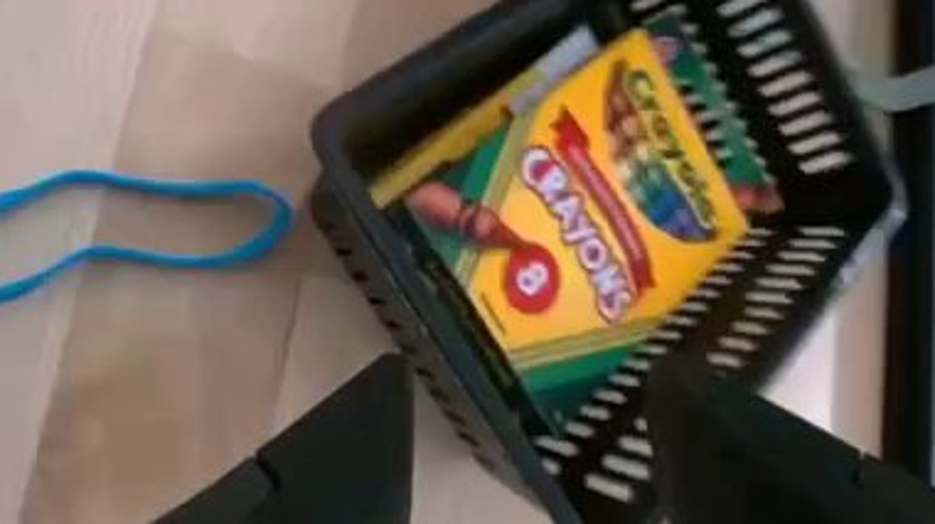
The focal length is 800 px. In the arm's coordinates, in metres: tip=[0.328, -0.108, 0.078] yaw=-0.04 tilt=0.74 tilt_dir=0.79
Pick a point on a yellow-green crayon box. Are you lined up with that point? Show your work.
Yellow-green crayon box: at (599, 205)
Where the gripper would land if lowered straight down: (299, 386)
Error right in the image: about 0.072 m
Error up in the image: about 0.048 m
Image right, in the arm's axes = (cos(yaw), sin(yaw)) = (cos(-0.04), sin(-0.04)) = (0.999, -0.040)
Image up, in the arm's axes = (-sin(yaw), cos(yaw)) = (0.040, 0.999)
Move = error right * image right + error up * image up = 0.072 * (0.999, -0.040) + 0.048 * (0.040, 0.999) = (0.074, 0.045) m
Goal = tip + move = (0.328, -0.108) + (0.074, 0.045) = (0.402, -0.063) m
Distance to move = sqrt(0.074^2 + 0.045^2) = 0.087 m
Lined up (within 0.02 m)? 0.087 >= 0.02, so no
